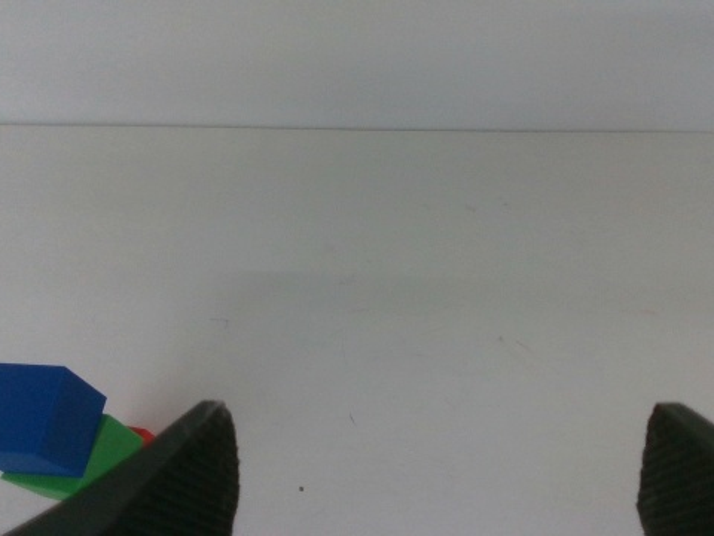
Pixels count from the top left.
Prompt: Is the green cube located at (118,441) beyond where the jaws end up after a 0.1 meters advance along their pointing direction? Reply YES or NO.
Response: YES.

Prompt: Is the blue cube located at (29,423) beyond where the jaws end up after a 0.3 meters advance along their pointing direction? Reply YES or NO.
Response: NO.

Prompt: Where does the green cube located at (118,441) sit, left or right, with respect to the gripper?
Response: Left.

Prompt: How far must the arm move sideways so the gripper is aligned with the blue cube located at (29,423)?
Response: Left 22 centimeters.

